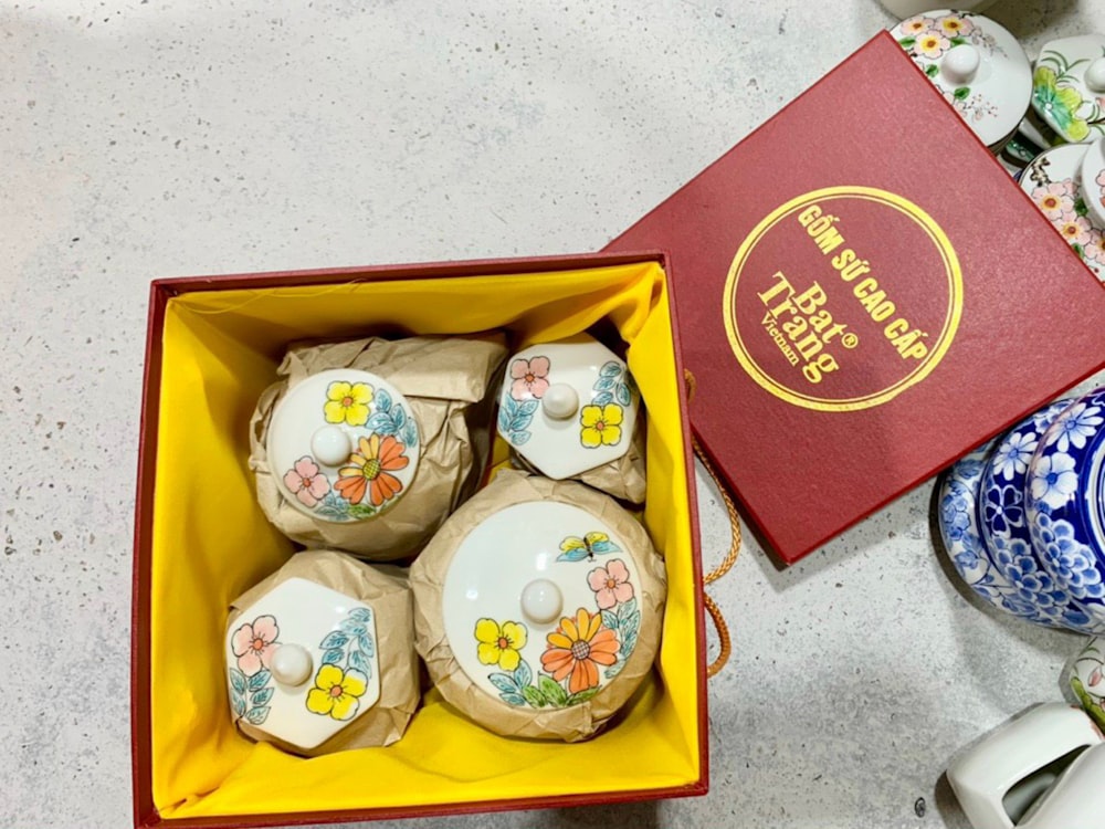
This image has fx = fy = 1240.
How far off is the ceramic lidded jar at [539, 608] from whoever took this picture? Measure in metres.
Somewhere near 0.563 m.
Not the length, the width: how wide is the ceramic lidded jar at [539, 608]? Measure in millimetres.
About 125 mm, judging by the image.
